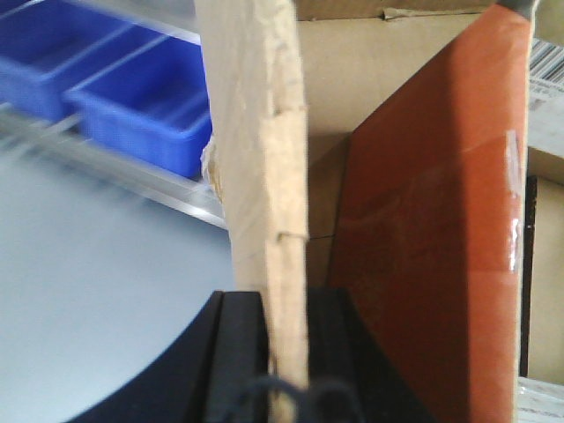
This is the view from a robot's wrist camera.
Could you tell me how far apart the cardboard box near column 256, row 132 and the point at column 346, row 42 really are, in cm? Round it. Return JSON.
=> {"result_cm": 25}
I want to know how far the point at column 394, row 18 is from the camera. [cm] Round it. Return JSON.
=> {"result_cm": 32}
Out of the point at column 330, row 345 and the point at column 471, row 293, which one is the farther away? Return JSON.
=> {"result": "point at column 471, row 293"}
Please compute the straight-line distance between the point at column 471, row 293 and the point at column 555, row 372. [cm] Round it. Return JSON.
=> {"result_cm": 19}
